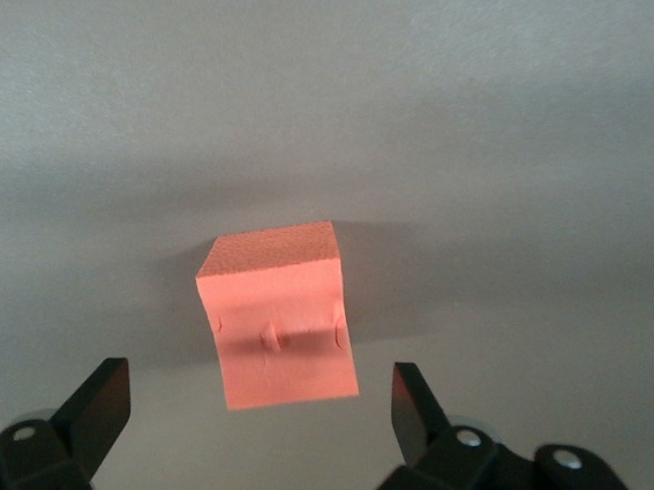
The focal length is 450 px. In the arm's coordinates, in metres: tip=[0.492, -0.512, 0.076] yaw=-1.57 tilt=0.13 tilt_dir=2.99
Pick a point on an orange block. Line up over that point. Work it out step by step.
Orange block: at (280, 317)
Going straight down, the gripper lands at: (264, 366)
Error right in the picture ≈ 0.007 m
Error up in the picture ≈ 0.020 m
Picture right, in the arm's axes = (cos(yaw), sin(yaw)) = (cos(-1.57), sin(-1.57)) = (0.001, -1.000)
Picture up, in the arm's axes = (-sin(yaw), cos(yaw)) = (1.000, 0.001)
Move = error right × picture right + error up × picture up = 0.007 × (0.001, -1.000) + 0.020 × (1.000, 0.001) = (0.020, -0.007) m
New position = tip + move = (0.492, -0.512) + (0.020, -0.007) = (0.512, -0.519) m
Length of the move = √(0.020² + (-0.007)²) = 0.021 m
Already lined up (within 0.02 m)? 0.021 ≥ 0.02, so no
